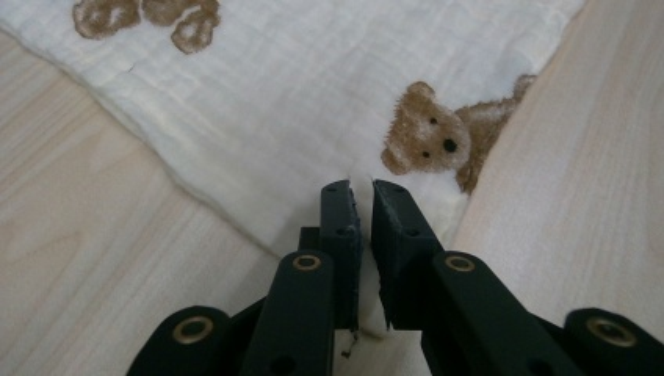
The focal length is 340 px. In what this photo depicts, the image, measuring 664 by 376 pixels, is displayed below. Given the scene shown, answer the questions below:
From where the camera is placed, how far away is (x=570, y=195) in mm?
121

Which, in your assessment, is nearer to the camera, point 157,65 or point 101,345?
point 101,345

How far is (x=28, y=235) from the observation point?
0.113 metres

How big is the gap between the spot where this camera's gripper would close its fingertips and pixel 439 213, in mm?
28

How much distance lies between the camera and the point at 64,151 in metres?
0.123

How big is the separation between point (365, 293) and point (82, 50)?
0.483 feet

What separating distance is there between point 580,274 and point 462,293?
7.8cm

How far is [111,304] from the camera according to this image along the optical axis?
0.350ft

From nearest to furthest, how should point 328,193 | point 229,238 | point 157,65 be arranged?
point 328,193
point 229,238
point 157,65

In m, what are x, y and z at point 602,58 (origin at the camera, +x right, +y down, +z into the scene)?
(0.112, -0.054, 0.140)

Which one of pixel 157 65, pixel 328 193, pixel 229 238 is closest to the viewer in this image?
pixel 328 193

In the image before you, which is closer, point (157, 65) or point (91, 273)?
point (91, 273)

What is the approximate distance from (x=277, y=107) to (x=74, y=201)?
0.079 meters

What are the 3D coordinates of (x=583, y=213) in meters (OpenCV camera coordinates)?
(0.088, 0.009, 0.118)

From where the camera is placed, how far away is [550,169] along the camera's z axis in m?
0.124

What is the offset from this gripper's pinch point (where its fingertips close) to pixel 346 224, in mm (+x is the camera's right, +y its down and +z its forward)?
(-6, 1, -34)

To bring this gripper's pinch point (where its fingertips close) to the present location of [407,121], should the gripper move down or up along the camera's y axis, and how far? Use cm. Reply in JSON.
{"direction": "up", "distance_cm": 3.3}

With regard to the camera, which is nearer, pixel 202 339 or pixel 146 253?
pixel 202 339

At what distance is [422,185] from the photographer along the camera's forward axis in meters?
0.121

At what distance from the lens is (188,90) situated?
133 millimetres

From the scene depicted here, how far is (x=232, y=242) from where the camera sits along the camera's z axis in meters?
0.114

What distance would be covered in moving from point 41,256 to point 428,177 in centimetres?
13.3

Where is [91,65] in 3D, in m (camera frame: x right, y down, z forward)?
(-0.097, -0.050, 0.136)

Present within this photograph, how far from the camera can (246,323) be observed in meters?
0.064

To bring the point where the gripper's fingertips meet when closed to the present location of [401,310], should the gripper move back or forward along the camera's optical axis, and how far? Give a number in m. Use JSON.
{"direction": "back", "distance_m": 0.036}

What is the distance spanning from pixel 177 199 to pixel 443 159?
9.6 centimetres
